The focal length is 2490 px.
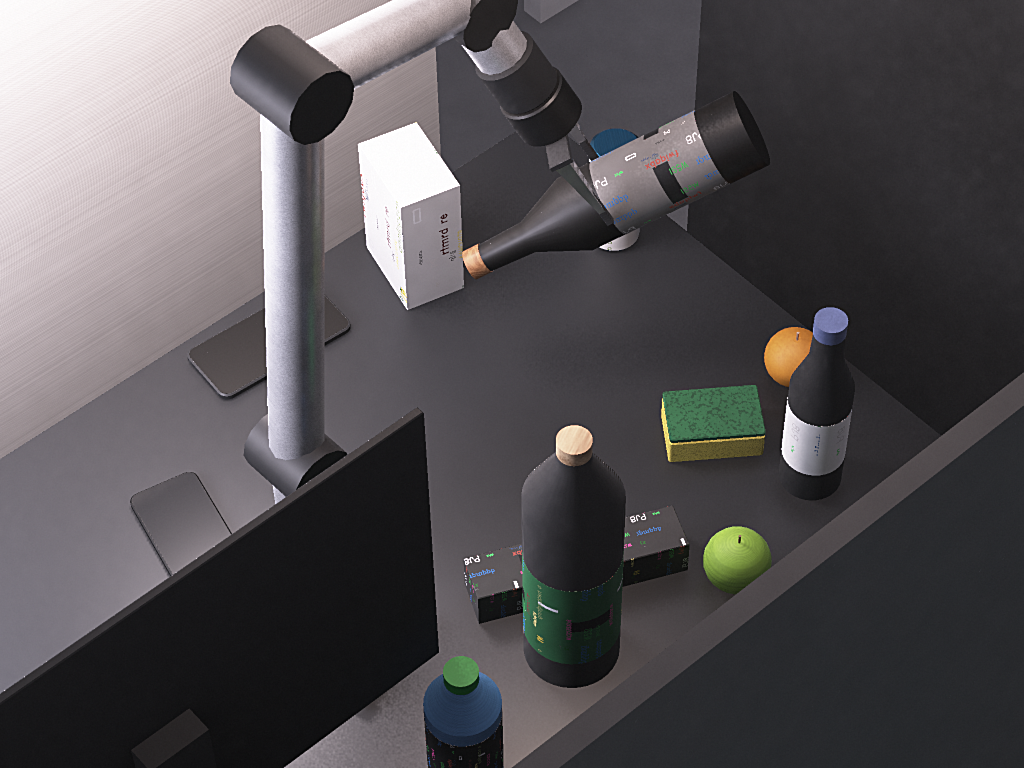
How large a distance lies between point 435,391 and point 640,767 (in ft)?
2.766

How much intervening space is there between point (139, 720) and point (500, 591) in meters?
0.476

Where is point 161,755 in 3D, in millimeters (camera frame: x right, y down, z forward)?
(-266, 281, 1886)

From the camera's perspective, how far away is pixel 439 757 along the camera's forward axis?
212.8cm

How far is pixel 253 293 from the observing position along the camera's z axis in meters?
2.880

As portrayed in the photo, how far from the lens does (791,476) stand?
2.359 meters

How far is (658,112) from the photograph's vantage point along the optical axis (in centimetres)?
402.5

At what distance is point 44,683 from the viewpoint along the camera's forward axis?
5.758 ft

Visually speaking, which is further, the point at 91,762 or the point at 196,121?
the point at 196,121

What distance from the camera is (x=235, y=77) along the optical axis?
1.891 meters

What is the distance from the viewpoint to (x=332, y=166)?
2.836 metres

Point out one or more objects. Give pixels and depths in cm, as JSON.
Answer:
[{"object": "bottle", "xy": [463, 718], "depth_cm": 208.1}]

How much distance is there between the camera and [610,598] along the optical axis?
2.158 metres

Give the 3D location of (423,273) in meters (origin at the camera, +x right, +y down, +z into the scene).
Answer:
(-0.089, -0.111, 2.497)

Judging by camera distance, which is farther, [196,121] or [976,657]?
[196,121]

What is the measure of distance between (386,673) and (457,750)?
8.8 cm

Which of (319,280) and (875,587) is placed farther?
(319,280)

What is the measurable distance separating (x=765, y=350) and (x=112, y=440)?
0.645 m
